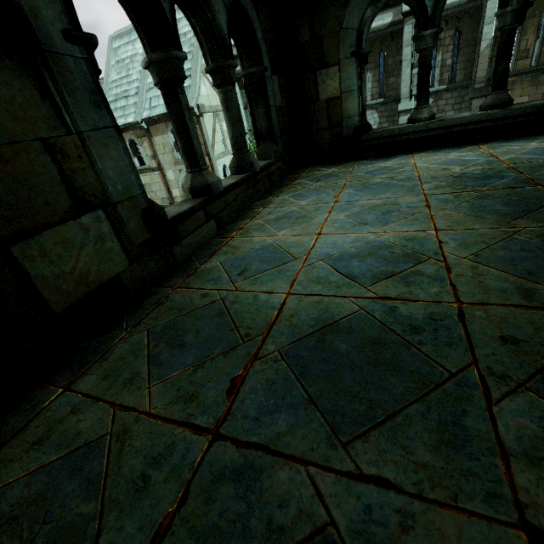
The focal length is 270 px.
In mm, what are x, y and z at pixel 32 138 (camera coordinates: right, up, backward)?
(-1216, 676, -1383)

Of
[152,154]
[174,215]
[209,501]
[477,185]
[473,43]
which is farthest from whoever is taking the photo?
[152,154]

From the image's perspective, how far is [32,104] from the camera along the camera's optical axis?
1.38 meters

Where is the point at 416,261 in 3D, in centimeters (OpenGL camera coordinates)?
(89, 7, -169)

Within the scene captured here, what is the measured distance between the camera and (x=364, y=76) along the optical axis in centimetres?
435

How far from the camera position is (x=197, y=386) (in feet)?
3.86

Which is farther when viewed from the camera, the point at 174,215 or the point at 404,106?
the point at 404,106

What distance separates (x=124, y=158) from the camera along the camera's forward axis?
1.85 metres

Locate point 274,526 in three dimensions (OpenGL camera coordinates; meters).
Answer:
(0.01, -0.68, -0.72)

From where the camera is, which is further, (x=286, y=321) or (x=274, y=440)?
(x=286, y=321)

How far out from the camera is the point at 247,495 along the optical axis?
0.80 meters

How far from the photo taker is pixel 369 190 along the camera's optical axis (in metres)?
3.13

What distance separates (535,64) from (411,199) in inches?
768

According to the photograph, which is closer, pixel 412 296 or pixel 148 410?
pixel 148 410

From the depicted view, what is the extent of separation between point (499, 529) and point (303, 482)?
0.47m

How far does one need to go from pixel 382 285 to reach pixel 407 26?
19.8m

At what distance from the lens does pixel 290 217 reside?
2867 mm

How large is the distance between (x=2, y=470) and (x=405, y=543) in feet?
4.51

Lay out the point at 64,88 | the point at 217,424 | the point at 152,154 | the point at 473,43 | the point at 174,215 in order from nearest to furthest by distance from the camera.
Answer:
the point at 217,424
the point at 64,88
the point at 174,215
the point at 473,43
the point at 152,154

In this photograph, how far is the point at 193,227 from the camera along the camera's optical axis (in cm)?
252

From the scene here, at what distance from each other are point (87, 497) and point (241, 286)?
1.21 metres

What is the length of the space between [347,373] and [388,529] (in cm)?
47

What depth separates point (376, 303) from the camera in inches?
55.7
